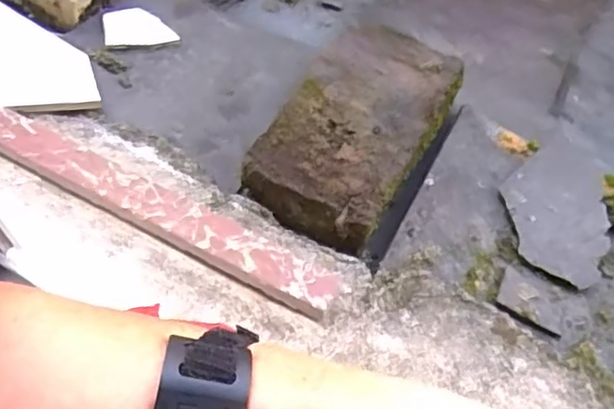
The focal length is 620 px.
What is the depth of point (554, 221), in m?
0.516
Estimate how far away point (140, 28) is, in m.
0.618
